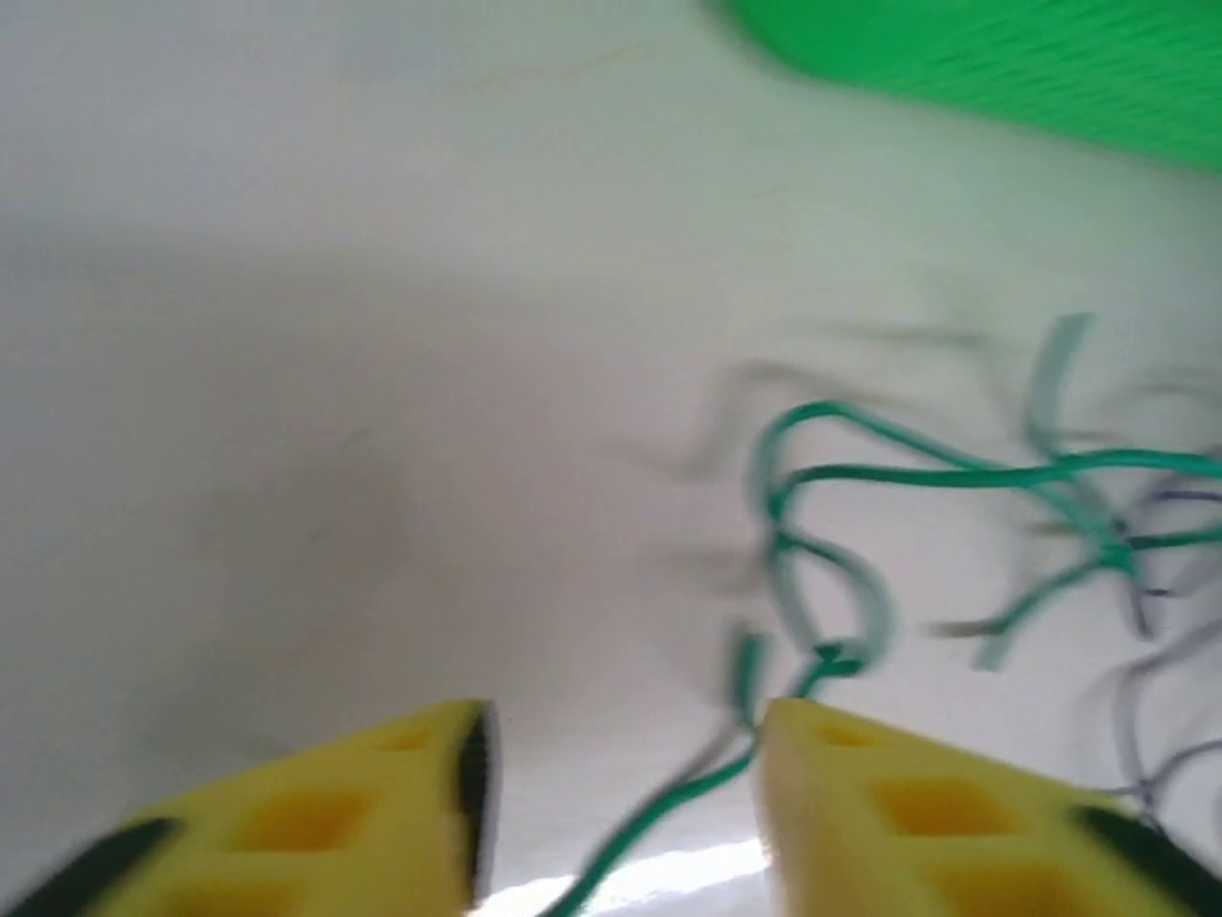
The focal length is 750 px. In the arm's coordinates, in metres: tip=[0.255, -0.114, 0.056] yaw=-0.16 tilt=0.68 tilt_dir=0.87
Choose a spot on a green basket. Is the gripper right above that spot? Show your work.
Green basket: at (1110, 71)
Going straight down, the gripper lands at: (531, 681)
Offset right in the image ≈ 0.099 m
Offset up in the image ≈ 0.111 m
Image right, in the arm's axes = (cos(yaw), sin(yaw)) = (cos(-0.16), sin(-0.16)) = (0.987, -0.159)
Image up, in the arm's axes = (-sin(yaw), cos(yaw)) = (0.159, 0.987)
Move = offset right × image right + offset up × image up = 0.099 × (0.987, -0.159) + 0.111 × (0.159, 0.987) = (0.115, 0.094) m
Target = tip + move = (0.255, -0.114) + (0.115, 0.094) = (0.370, -0.020) m
Length of the move = √(0.115² + 0.094²) = 0.149 m
Lined up (within 0.02 m)? 0.149 ≥ 0.02, so no
